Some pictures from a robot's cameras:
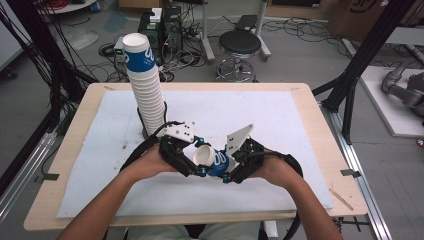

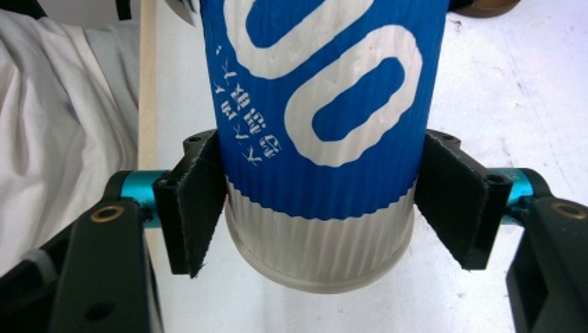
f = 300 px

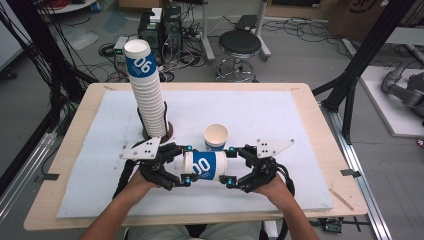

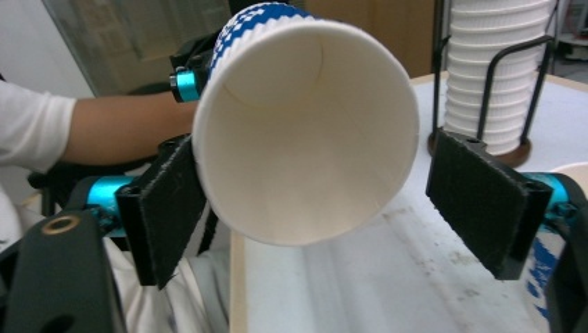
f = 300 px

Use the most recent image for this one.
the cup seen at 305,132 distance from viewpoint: 0.160 m
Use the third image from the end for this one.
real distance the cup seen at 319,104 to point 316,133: 0.007 m
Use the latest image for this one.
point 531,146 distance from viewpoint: 0.330 m
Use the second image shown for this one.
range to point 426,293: 0.195 m
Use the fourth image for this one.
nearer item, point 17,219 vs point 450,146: point 450,146
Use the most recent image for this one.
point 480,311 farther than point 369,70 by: 0.085 m
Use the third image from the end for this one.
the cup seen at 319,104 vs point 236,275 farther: point 236,275
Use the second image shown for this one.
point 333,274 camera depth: 0.093 m
